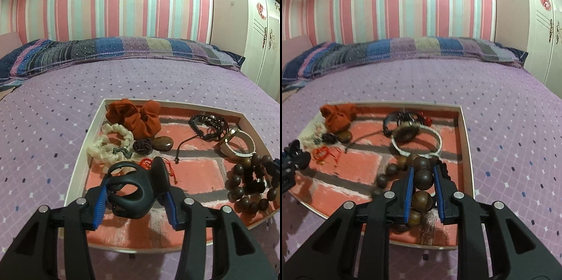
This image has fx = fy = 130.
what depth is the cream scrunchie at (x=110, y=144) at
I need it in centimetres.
17.9 cm, roughly.
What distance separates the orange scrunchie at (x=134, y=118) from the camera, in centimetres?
Roughly 19.8 cm.
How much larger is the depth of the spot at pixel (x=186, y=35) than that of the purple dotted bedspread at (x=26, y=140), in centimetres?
That's about 91.9 cm.
